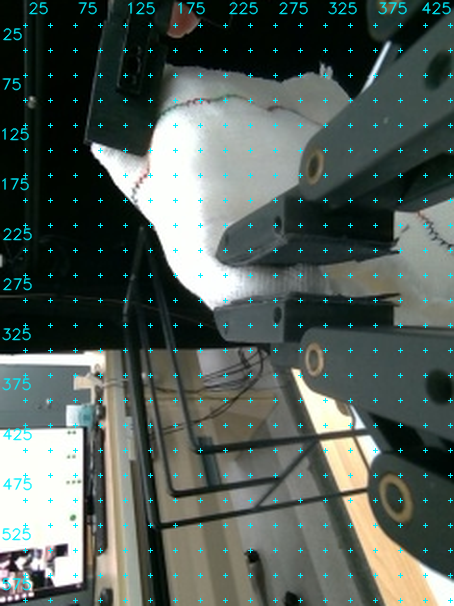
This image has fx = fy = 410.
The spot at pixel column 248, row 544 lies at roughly 1.9 meters from the camera.
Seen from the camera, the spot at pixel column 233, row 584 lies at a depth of 1.2 meters.
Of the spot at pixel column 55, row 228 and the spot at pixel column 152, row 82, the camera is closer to the spot at pixel column 152, row 82.
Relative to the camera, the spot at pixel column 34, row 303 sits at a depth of 1.3 meters.
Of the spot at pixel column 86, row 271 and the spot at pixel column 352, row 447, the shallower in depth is the spot at pixel column 352, row 447.
